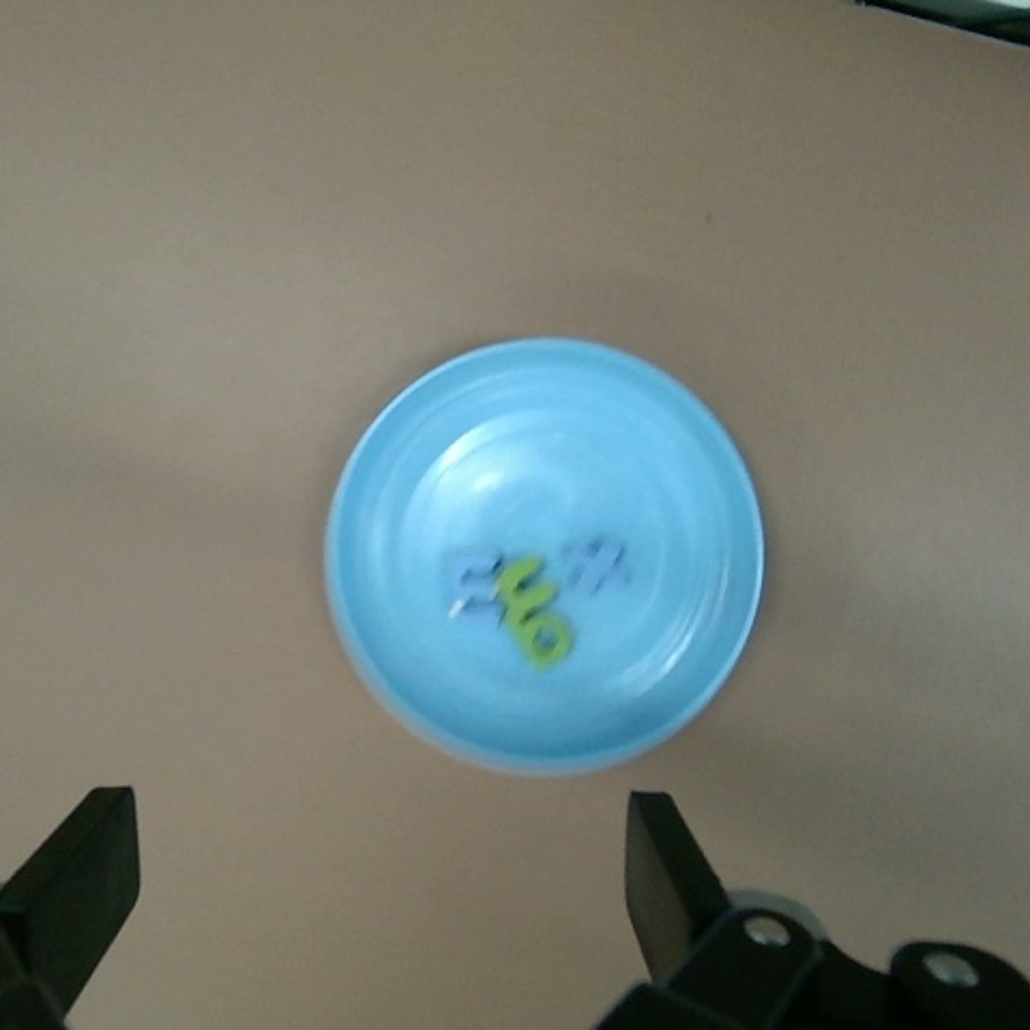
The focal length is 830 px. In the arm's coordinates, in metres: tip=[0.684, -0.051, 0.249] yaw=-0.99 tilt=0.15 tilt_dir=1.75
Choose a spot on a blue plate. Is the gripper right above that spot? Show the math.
Blue plate: at (642, 451)
Spot straight below the gripper: (483, 634)
Error right in the picture ≈ 0.076 m
Error up in the picture ≈ 0.087 m
Picture right, in the arm's axes = (cos(yaw), sin(yaw)) = (cos(-0.99), sin(-0.99)) = (0.549, -0.836)
Picture up, in the arm's axes = (-sin(yaw), cos(yaw)) = (0.836, 0.549)
Move = error right × picture right + error up × picture up = 0.076 × (0.549, -0.836) + 0.087 × (0.836, 0.549) = (0.114, -0.016) m
Target = tip + move = (0.684, -0.051) + (0.114, -0.016) = (0.798, -0.067) m
Length of the move = √(0.114² + (-0.016)²) = 0.115 m
Lined up (within 0.02 m)? 0.115 ≥ 0.02, so no
